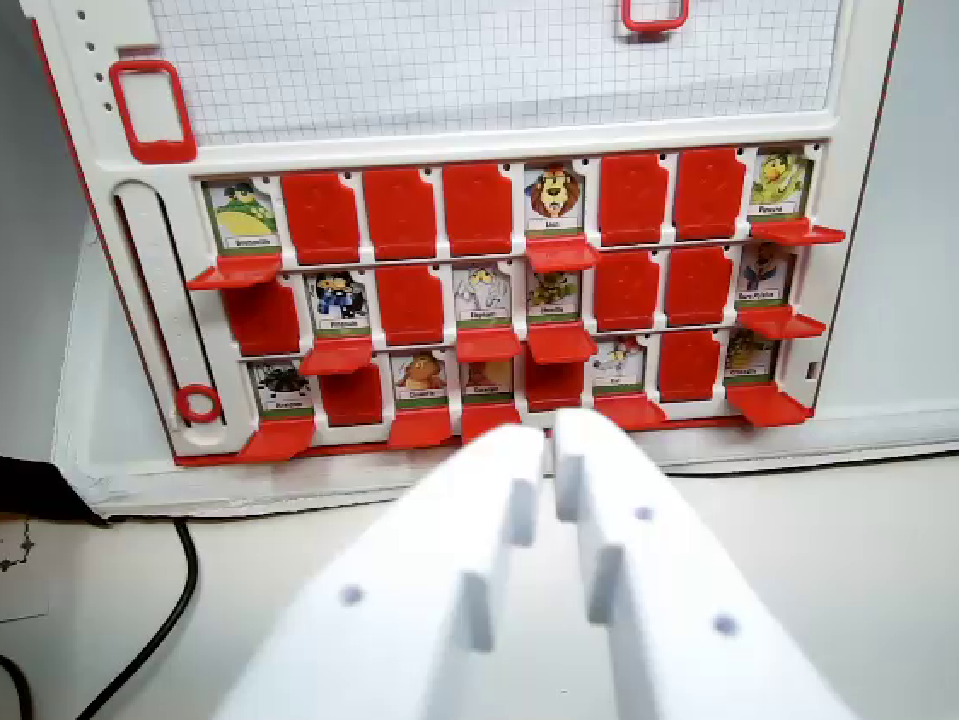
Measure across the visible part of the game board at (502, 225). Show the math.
Actual size ~ 30.9 cm
Edge pixels: (96, 225), (855, 225)
Size in pixels = 855 - 96 = 759 px
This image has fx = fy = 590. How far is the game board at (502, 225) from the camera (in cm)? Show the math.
Distance from the camera = focal length * actual size / size in pixels = 590 * 30.9 / 759 = 24.0 cm
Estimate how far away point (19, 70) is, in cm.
28.1
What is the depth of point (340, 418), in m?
0.279
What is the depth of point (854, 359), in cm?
31.1
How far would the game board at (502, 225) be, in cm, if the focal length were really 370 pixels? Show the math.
Distance from the camera = focal length * actual size / size in pixels = 370 * 30.9 / 759 = 15.1 cm
